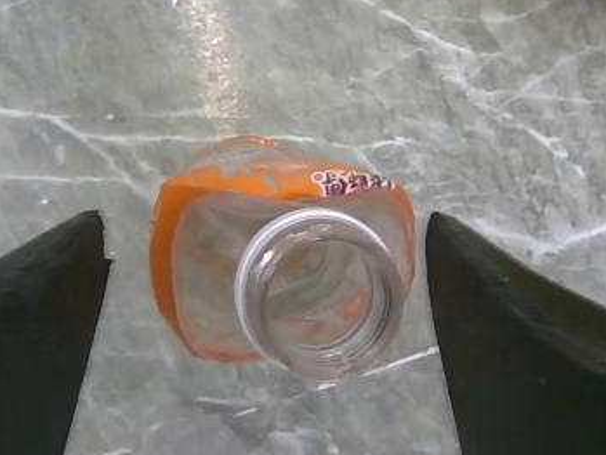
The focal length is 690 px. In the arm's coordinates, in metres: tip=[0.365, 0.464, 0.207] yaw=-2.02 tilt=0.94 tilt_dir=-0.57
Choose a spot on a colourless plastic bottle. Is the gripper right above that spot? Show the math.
Colourless plastic bottle: at (283, 254)
Spot straight below the gripper: (262, 229)
Error right in the picture: about 0.001 m
Error up in the picture: about -0.003 m
Picture right, in the arm's axes = (cos(yaw), sin(yaw)) = (cos(-2.02), sin(-2.02)) = (-0.434, -0.901)
Picture up, in the arm's axes = (-sin(yaw), cos(yaw)) = (0.901, -0.434)
Move = error right * picture right + error up * picture up = 0.001 * (-0.434, -0.901) + (-0.003) * (0.901, -0.434) = (-0.003, 0.000) m
Goal = tip + move = (0.365, 0.464) + (-0.003, 0.000) = (0.362, 0.464) m
Length of the move = sqrt((-0.003)^2 + 0.000^2) = 0.003 m
Lined up (within 0.02 m)? 0.003 < 0.02, so yes
